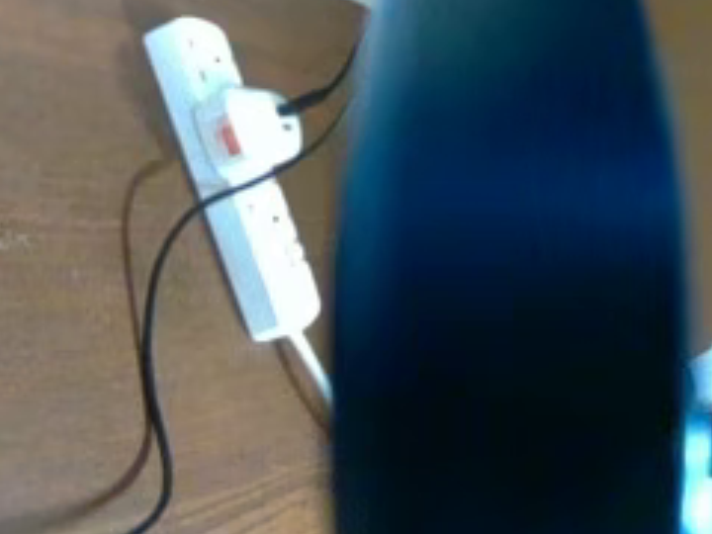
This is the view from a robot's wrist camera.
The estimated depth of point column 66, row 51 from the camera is 53.8 cm.
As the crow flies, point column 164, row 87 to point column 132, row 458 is 22.8 cm.
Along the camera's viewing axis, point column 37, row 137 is 50.3 cm out.
